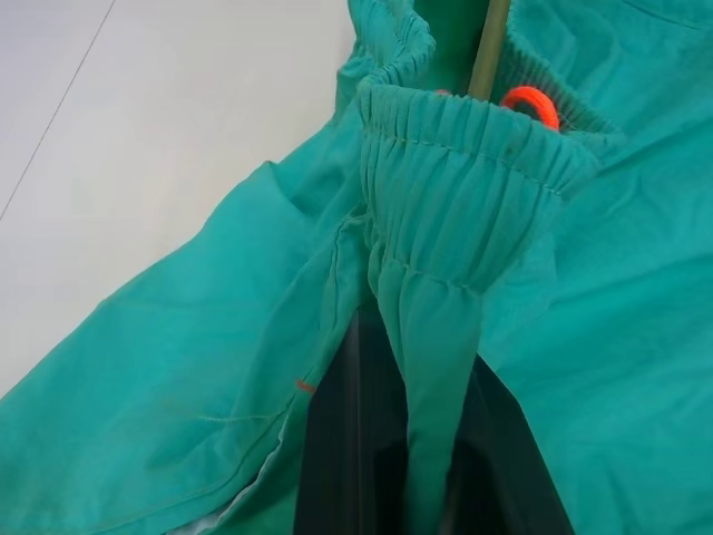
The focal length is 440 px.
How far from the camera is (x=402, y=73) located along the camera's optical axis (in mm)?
77

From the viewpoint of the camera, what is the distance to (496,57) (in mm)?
82

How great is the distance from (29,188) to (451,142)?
0.825ft

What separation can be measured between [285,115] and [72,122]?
0.411 feet

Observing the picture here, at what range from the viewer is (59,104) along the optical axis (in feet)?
0.834

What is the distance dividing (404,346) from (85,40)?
0.322m

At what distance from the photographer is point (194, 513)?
0.092 meters

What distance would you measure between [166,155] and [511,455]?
8.75 inches

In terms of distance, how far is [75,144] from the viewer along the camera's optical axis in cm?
23.7

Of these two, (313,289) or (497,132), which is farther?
(313,289)

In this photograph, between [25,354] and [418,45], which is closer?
[418,45]

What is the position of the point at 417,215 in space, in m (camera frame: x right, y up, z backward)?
(0.008, 0.007, -0.061)

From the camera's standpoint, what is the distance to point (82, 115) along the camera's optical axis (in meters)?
0.247

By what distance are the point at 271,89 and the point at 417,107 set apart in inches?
7.85

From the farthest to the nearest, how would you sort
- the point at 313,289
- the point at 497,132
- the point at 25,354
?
1. the point at 25,354
2. the point at 313,289
3. the point at 497,132

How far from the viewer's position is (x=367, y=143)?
0.071 meters

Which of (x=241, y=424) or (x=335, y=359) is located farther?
(x=241, y=424)

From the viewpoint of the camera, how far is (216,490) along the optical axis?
91 millimetres

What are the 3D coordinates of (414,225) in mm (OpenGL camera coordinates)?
(8, 6, -61)

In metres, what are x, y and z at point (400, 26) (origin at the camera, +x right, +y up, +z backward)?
(0.009, 0.049, -0.088)

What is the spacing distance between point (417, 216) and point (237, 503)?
0.221 ft

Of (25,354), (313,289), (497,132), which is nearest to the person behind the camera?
(497,132)

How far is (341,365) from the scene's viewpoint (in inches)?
2.55
